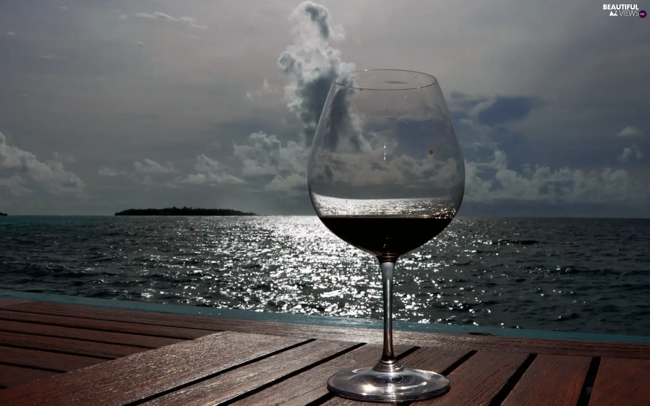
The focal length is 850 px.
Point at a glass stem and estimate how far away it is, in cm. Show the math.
Pixel: (387, 320)
Opposite edges: (387, 260), (387, 371)
Apparent size = 371 - 260 = 111 px
Physical size ~ 7.5 cm
Distance from the camera = focal length * physical size / apparent size = 850 * 7.5 / 111 = 57.4 cm
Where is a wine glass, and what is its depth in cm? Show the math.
Pixel: (385, 194)
Opposite edges: (385, 69), (388, 399)
Apparent size = sqrt((388 - 385)**2 + (399 - 69)**2) = 330 px
Physical size ~ 22.1 cm
Distance from the camera = focal length * physical size / apparent size = 850 * 22.1 / 330 = 56.9 cm
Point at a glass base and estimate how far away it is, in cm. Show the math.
Pixel: (388, 384)
Opposite edges: (327, 384), (448, 386)
Apparent size = sqrt((448 - 327)**2 + (386 - 384)**2) = 121 px
Physical size ~ 7.9 cm
Distance from the camera = focal length * physical size / apparent size = 850 * 7.9 / 121 = 55.5 cm
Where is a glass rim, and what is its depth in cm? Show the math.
Pixel: (385, 70)
Opposite edges: (334, 79), (437, 79)
Apparent size = 437 - 334 = 103 px
Physical size ~ 7.1 cm
Distance from the camera = focal length * physical size / apparent size = 850 * 7.1 / 103 = 58.6 cm
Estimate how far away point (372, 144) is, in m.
0.559
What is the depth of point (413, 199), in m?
0.560
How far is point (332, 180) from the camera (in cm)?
56.8
